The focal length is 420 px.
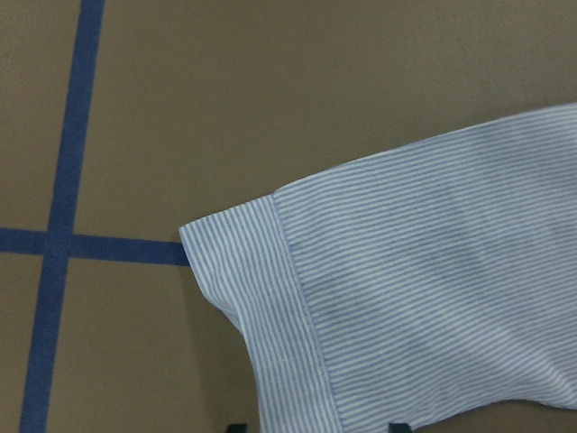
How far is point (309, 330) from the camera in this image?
7.19 inches

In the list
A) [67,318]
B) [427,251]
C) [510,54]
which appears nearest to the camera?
[67,318]

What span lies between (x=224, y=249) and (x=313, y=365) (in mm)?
63

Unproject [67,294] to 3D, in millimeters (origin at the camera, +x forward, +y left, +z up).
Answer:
(172, 91, -31)

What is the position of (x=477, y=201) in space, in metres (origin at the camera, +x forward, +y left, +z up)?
(0.209, -0.094, 0.009)

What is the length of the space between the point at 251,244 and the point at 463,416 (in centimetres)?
13.0

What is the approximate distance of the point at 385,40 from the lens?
21.2 cm

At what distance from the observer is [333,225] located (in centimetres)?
19.2

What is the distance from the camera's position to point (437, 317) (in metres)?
0.197

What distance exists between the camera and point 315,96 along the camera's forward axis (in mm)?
202

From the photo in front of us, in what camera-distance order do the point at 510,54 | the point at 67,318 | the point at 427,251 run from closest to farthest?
the point at 67,318 → the point at 427,251 → the point at 510,54

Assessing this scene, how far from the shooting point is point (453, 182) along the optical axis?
20.7 centimetres

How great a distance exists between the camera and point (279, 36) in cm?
20.2

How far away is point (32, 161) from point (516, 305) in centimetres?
23.2

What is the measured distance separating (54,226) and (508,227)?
0.211 meters

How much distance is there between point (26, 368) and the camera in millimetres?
167

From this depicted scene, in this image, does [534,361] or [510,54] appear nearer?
[534,361]

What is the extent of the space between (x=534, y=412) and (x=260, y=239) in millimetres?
161

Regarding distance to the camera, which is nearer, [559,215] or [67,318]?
[67,318]

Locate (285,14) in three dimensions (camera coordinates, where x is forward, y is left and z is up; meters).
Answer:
(0.203, 0.002, 0.099)

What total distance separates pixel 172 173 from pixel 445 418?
167 mm

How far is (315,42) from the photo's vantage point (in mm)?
205
